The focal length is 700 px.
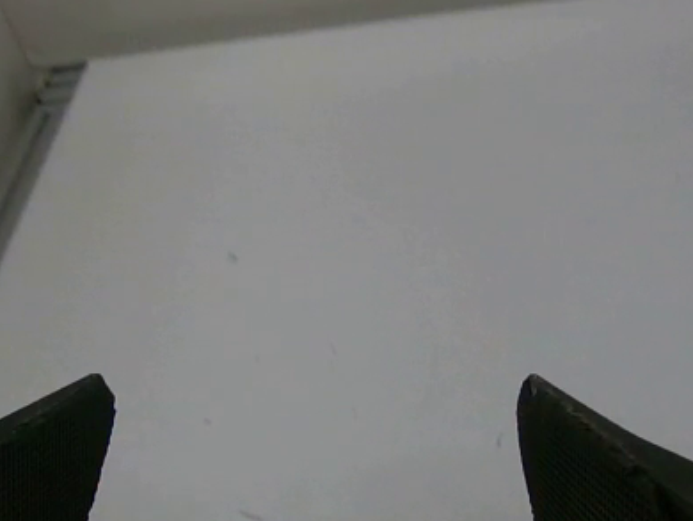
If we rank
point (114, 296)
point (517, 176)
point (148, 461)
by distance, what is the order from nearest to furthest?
point (148, 461)
point (114, 296)
point (517, 176)

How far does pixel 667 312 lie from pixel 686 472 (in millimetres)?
271

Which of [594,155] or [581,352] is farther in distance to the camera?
[594,155]

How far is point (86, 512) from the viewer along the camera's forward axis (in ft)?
0.425

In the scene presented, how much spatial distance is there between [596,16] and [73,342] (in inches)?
17.49

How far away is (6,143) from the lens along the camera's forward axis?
22.67 inches

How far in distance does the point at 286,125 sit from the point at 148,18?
229 millimetres

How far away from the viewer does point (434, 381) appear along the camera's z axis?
32.5cm

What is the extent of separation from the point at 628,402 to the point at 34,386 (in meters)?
0.287

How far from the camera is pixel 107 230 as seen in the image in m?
0.432

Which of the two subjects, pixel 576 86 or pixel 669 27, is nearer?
pixel 576 86

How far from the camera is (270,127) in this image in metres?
0.491

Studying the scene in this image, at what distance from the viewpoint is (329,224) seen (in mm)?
411

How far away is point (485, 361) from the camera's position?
0.330 meters

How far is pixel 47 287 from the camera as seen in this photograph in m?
0.402

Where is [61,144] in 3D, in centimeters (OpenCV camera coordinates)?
(-20.7, -8.3, 50.8)

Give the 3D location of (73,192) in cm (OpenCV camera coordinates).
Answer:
(-18.1, -4.4, 46.4)

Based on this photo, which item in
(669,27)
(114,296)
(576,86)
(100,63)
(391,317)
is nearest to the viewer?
(391,317)

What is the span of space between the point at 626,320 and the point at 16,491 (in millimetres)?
300

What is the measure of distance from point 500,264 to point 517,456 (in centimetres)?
11.4

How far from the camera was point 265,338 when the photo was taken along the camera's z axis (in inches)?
13.99

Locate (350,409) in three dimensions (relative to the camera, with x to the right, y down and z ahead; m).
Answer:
(0.002, 0.069, 0.319)
